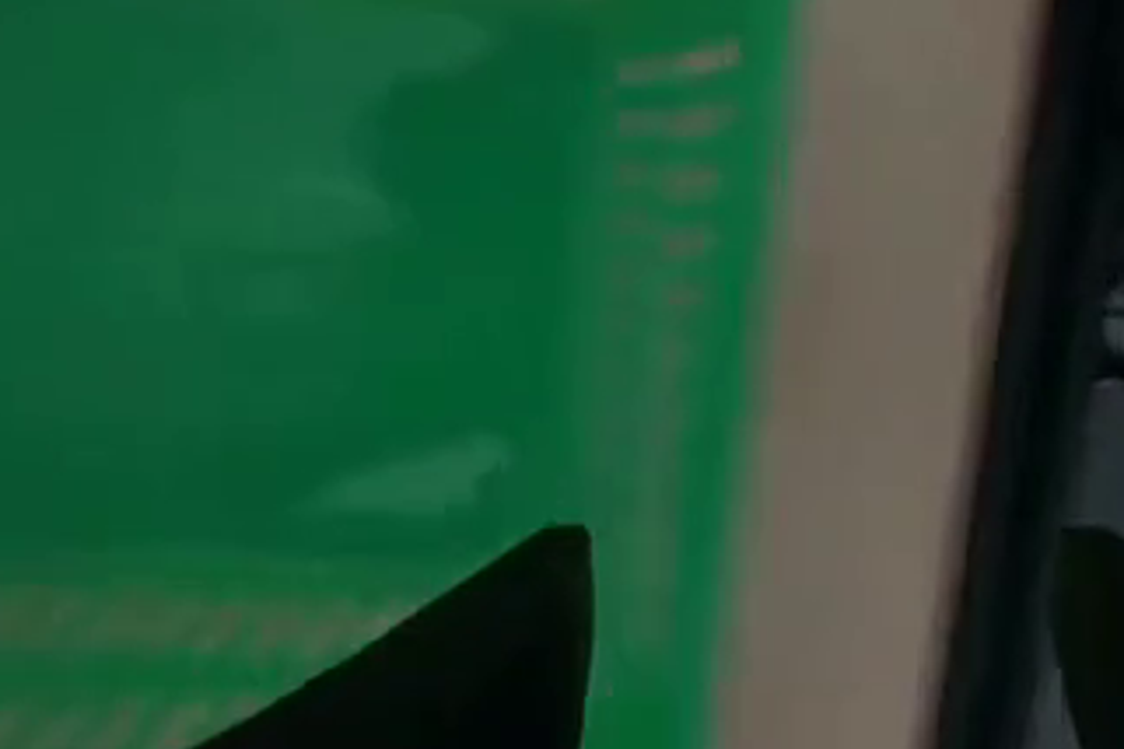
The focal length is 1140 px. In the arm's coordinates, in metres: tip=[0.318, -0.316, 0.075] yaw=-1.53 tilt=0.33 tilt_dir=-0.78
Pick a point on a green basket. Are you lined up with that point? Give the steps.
Green basket: at (201, 78)
Spot straight below the gripper: (693, 453)
Offset right in the image ≈ -0.067 m
Offset up in the image ≈ 0.056 m
Image right, in the arm's axes = (cos(yaw), sin(yaw)) = (cos(-1.53), sin(-1.53)) = (0.041, -0.999)
Image up, in the arm's axes = (-sin(yaw), cos(yaw)) = (0.999, 0.041)
Move = offset right × image right + offset up × image up = -0.067 × (0.041, -0.999) + 0.056 × (0.999, 0.041) = (0.053, 0.069) m
Goal = tip + move = (0.318, -0.316) + (0.053, 0.069) = (0.371, -0.247) m
Length of the move = √(0.053² + 0.069²) = 0.087 m
Lined up (within 0.02 m)? 0.087 ≥ 0.02, so no
